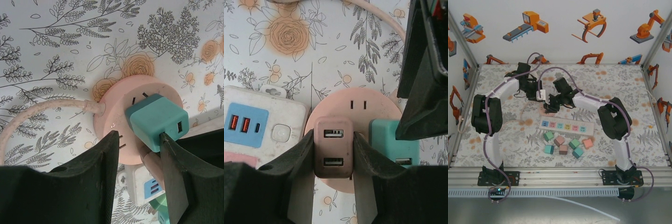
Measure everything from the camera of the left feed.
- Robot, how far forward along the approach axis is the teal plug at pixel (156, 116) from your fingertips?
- 0.010 meters.
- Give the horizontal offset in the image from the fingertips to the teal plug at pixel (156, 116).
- Right: 0.014 meters.
